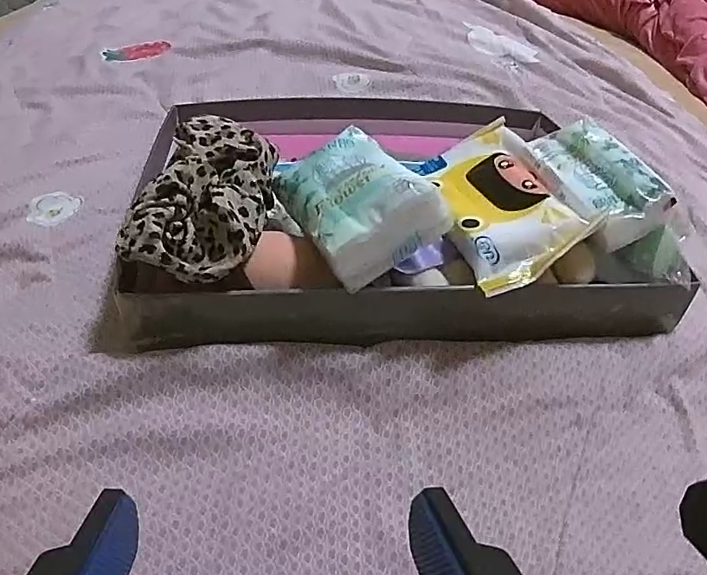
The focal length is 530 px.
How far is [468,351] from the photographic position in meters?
0.246

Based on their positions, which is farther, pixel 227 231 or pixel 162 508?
pixel 227 231

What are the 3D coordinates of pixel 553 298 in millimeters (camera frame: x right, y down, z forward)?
(95, 3, 240)

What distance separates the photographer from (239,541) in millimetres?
170

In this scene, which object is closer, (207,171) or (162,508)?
(162,508)

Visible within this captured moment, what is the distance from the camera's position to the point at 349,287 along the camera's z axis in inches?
8.43

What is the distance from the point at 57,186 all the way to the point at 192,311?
0.189m

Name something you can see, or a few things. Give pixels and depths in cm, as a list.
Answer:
- yellow wipes pouch [509,205]: 24.9 cm
- pale tissue pack [362,205]: 21.0 cm
- leopard-print cloth [197,205]: 21.9 cm
- shallow dark box [405,318]: 23.3 cm

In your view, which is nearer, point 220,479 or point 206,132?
point 220,479

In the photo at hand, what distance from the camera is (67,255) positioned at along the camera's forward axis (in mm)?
274

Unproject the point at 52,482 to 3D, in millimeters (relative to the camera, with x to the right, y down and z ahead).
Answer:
(-115, 73, 170)

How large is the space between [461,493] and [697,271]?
10.59 inches

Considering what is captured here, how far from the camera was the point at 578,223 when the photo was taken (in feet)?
0.752

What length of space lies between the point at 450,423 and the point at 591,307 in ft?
0.318

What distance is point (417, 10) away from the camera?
27.00 inches

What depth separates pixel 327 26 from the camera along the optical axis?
59.6cm

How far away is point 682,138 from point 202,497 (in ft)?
2.033

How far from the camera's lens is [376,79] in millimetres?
484
